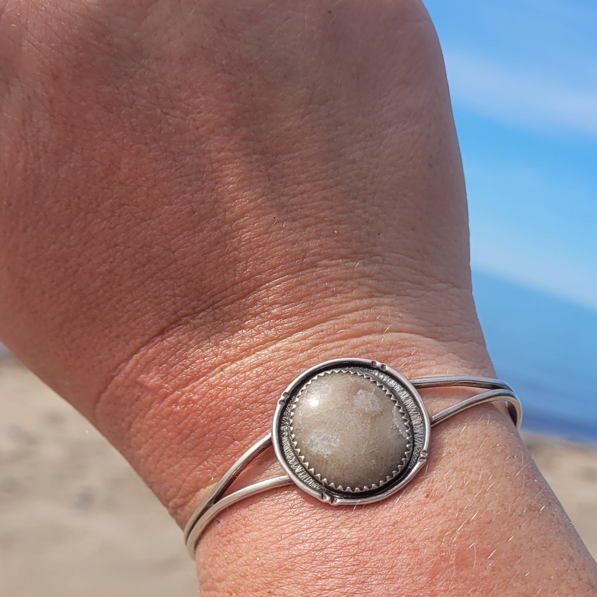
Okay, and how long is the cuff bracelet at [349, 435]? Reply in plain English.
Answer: The longest visible dimension of the cuff bracelet at [349, 435] is 5.8 cm.
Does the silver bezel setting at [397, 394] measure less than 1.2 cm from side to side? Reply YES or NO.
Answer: NO
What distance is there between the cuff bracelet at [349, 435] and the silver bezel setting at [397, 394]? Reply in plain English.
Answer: As the crow flies, the cuff bracelet at [349, 435] to the silver bezel setting at [397, 394] is 1.6 cm.
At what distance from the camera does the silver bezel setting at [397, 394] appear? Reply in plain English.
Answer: The silver bezel setting at [397, 394] lies at roughly 21.6 cm from the camera.
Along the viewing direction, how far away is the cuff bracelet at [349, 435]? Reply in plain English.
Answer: The photo places the cuff bracelet at [349, 435] at a depth of 20.5 cm.
